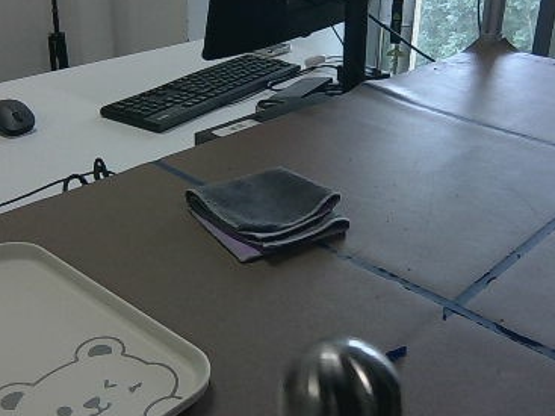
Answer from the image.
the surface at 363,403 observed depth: 11.3 cm
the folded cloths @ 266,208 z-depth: 68.8 cm
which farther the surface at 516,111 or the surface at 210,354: the surface at 516,111
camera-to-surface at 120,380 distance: 48.9 cm
